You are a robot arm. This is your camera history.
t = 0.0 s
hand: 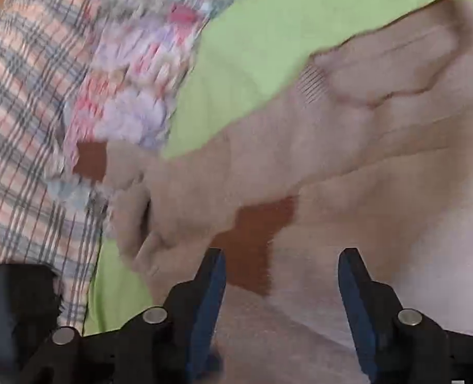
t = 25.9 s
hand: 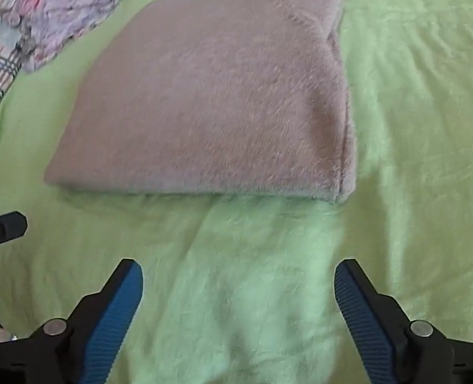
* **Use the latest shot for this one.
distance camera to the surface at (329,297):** 15.1 centimeters
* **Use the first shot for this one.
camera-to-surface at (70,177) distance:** 57.0 centimeters
